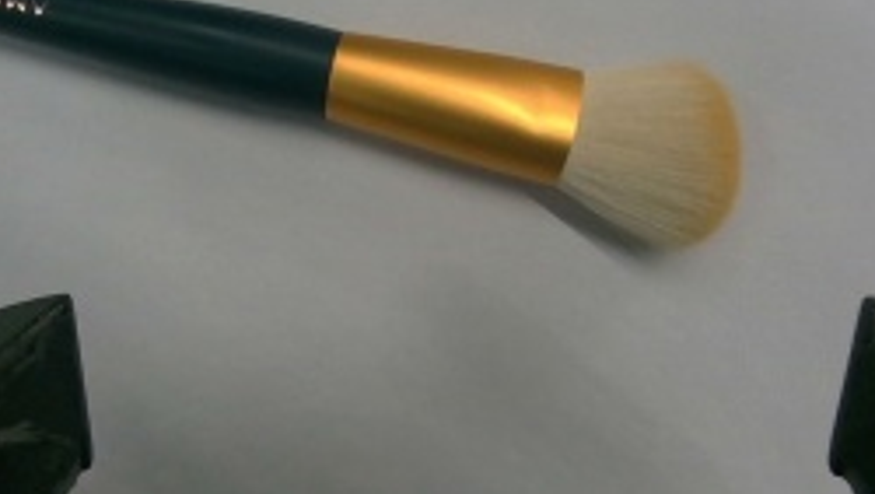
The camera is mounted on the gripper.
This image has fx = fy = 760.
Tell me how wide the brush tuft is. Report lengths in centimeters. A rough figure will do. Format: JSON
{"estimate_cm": 3}

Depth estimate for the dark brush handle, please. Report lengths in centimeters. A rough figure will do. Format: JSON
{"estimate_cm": 14}

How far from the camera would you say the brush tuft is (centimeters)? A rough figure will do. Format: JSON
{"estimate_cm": 14}

